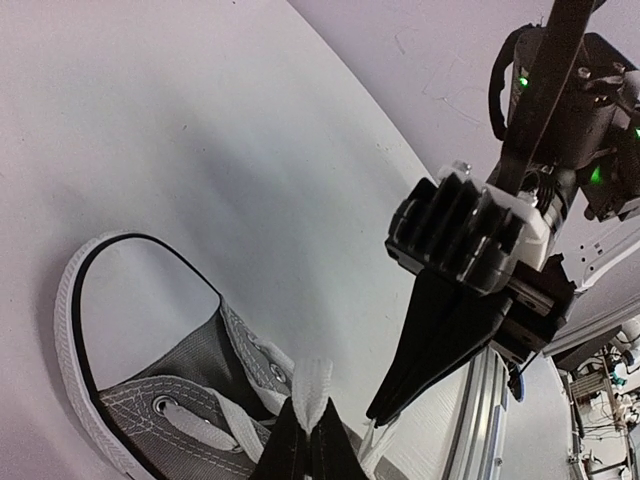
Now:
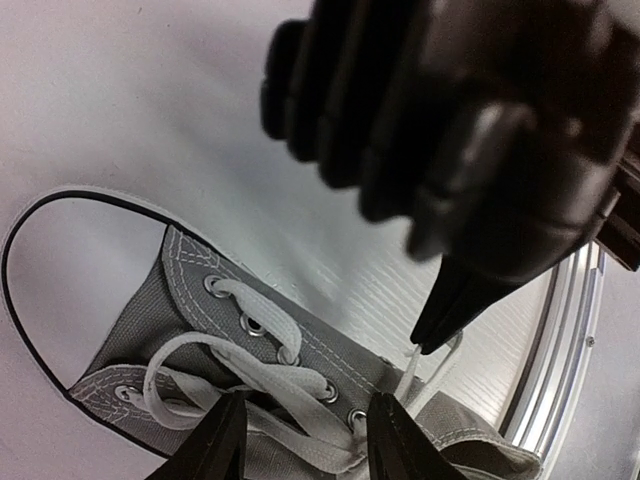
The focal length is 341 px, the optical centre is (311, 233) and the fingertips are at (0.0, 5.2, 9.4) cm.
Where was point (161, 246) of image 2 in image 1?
[220, 304]
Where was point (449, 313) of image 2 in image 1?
[399, 390]
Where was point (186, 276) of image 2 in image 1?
[237, 328]
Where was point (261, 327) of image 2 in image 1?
[283, 376]
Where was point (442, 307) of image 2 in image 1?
[395, 384]
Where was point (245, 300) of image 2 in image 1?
[277, 354]
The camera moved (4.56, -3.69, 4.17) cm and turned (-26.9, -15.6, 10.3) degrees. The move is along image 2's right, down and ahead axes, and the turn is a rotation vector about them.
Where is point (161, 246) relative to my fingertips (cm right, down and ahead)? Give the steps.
Same point in image 1: (220, 304)
Lens distortion: small
With the camera's turn undone = (220, 304) rotated by (26.9, 15.6, -10.3) degrees = (315, 148)
Disparity in x = 315 − 161 = 154 px
Pixels from centre = 315 − 311 = 4 px
Depth = (focal length × move right − pixels from centre × move ahead) ÷ disparity = (341 × 4.56 − 4 × 4.17) ÷ 154 = (1554.96 − 16.68) ÷ 154 = 1538.28 ÷ 154 = 10.0 cm
Right of the camera ≈ -4.7 cm
Down from the camera ≈ 0.4 cm
Offset = (right, down, depth) − fingertips = (-4.7, 0.4, 10.0) − (0.0, 5.2, 9.4) = (-4.7, -4.8, 0.6) cm
Is that point where the fingertips would close? no
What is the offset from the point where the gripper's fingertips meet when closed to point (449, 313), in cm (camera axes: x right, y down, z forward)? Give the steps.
Same point in image 1: (399, 390)
Lens distortion: too large to triangulate
Estimated depth ≈ 10.7 cm
Right of the camera ≈ 4.7 cm
Down from the camera ≈ 2.7 cm
Offset = (right, down, depth) − fingertips = (4.7, 2.7, 10.7) − (0.0, 5.2, 9.4) = (4.7, -2.5, 1.3) cm
Is that point where the fingertips would close? no
